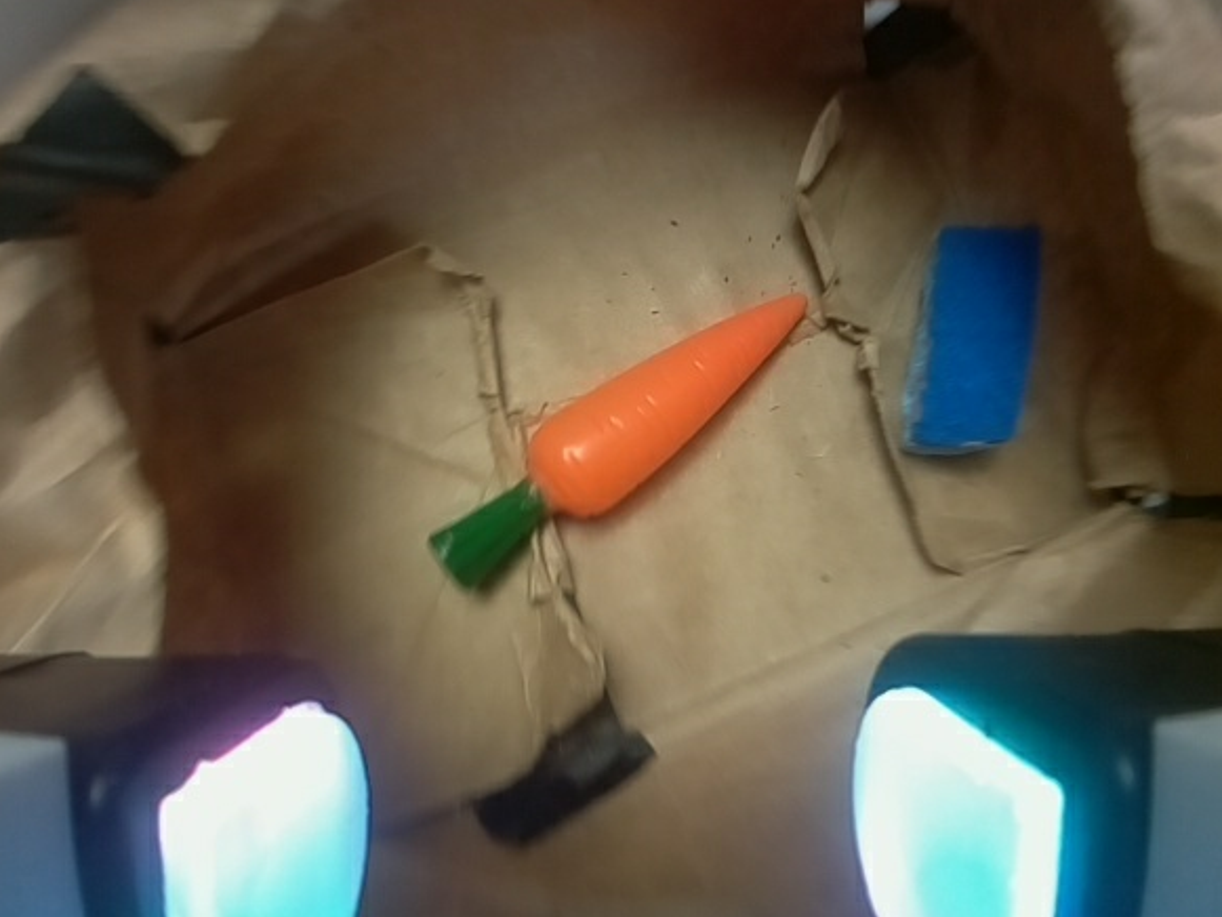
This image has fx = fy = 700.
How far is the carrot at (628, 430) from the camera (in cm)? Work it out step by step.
Physical span ≈ 12.4 cm
Endpoints: (440, 556), (802, 314)
Span in pixels = sqrt((802 - 440)^2 + (556 - 314)^2) = 435 px
Depth = focal length * physical span / span in pixels = 700 * 12.4 / 435 = 20.0 cm
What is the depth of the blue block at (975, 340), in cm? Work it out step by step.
Physical span ≈ 2.9 cm
Endpoints: (919, 329), (1030, 351)
Span in pixels = sqrt((1030 - 919)^2 + (351 - 329)^2) = 113 px
Depth = focal length * physical span / span in pixels = 700 * 2.9 / 113 = 18.0 cm
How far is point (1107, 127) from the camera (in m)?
0.16
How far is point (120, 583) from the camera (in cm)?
10.3
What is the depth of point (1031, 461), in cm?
19.5
